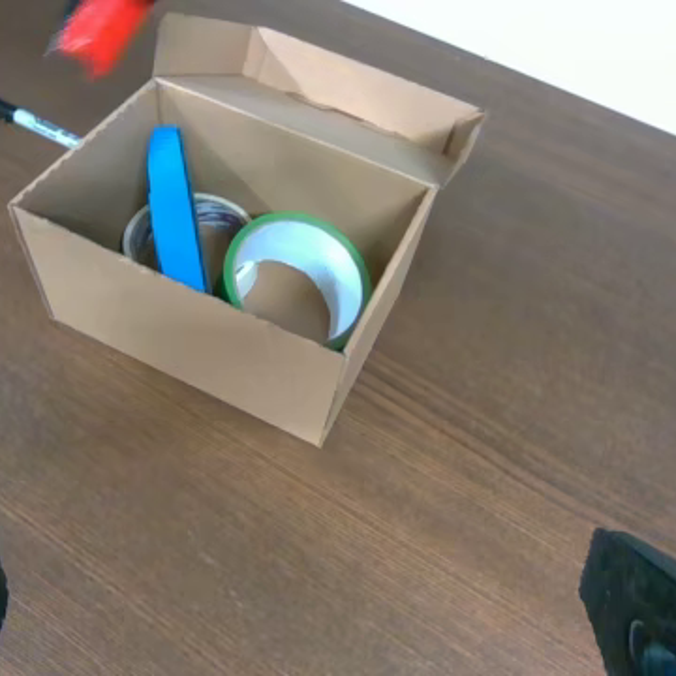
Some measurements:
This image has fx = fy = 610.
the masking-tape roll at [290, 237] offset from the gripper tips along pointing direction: 29.4 centimetres
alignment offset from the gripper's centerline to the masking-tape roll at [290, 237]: 0.7 centimetres left; 2.9 centimetres down
